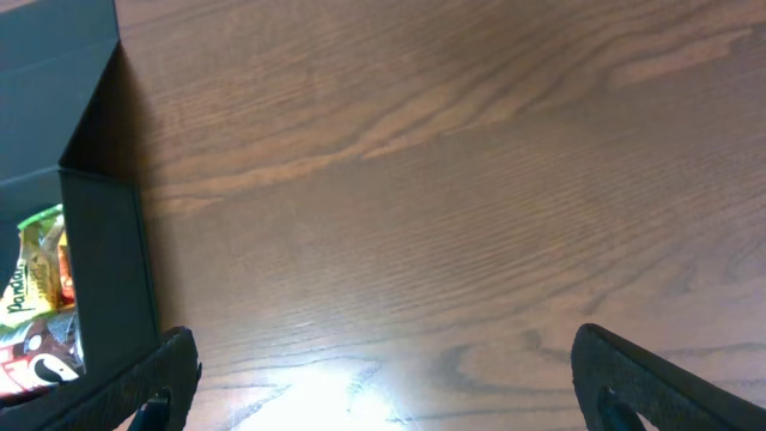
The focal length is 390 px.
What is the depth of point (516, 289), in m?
0.33
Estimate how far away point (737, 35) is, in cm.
32.2
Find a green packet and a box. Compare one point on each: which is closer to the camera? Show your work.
Green packet: pixel (30, 295), depth: about 32.5 cm
Box: pixel (60, 36), depth: about 41.6 cm
Compare the depths: 32.5 < 41.6
Answer: green packet
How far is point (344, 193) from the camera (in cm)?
35.5
